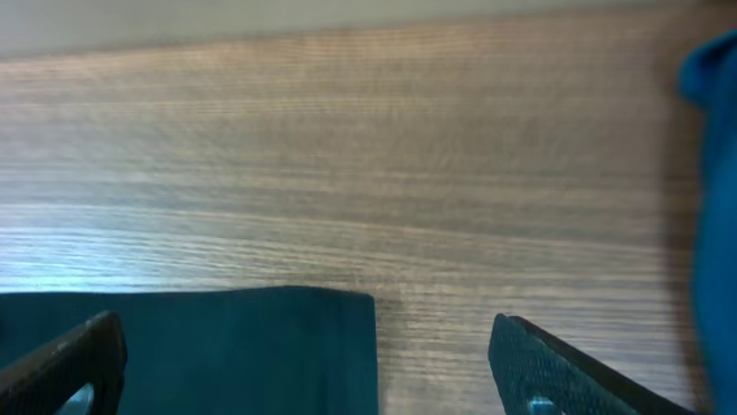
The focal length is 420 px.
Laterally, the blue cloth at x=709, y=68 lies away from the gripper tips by 17.8 cm to the right.
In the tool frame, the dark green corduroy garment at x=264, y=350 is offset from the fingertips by 2.3 cm to the left, 7.2 cm down and 6.3 cm forward.
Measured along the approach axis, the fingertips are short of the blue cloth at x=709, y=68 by 12.4 cm.
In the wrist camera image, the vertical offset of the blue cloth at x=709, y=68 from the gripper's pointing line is 3.8 cm up.
